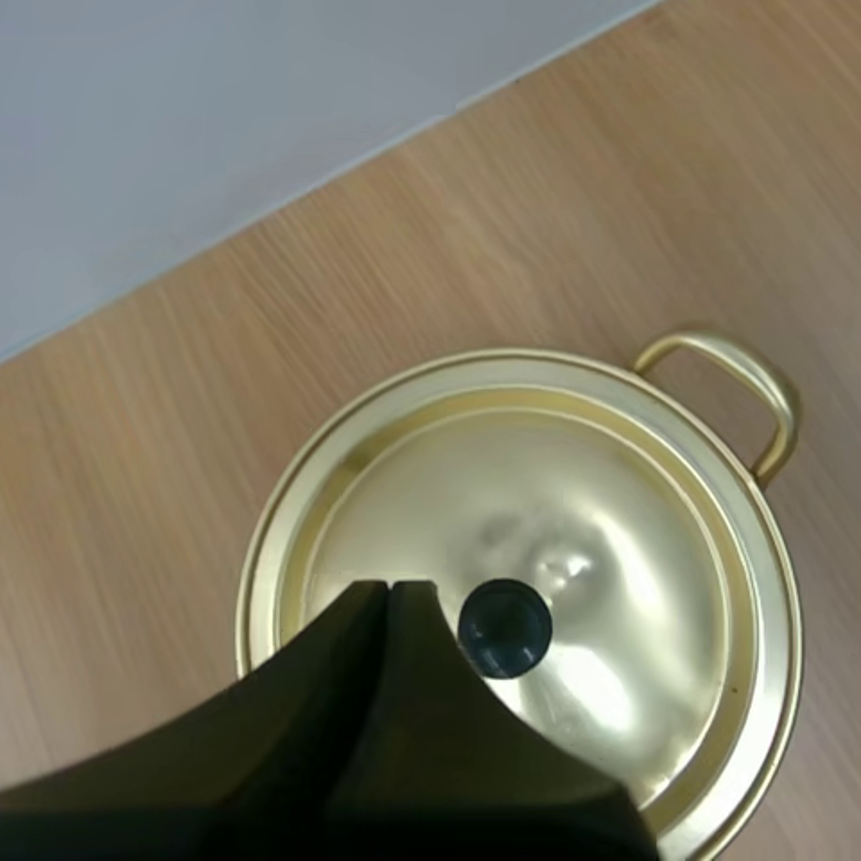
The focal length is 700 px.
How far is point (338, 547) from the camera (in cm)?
22.7
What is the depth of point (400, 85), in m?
0.285
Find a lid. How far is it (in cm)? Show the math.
Pixel: (596, 542)
Edge pixels: (320, 433), (800, 643)
Apparent size = sqrt((800 - 320)^2 + (643 - 433)^2) = 524 px
Physical size ≈ 15.7 cm
Distance = focal length * physical size / apparent size = 700 * 15.7 / 524 = 21.0 cm
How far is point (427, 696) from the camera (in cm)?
7.5
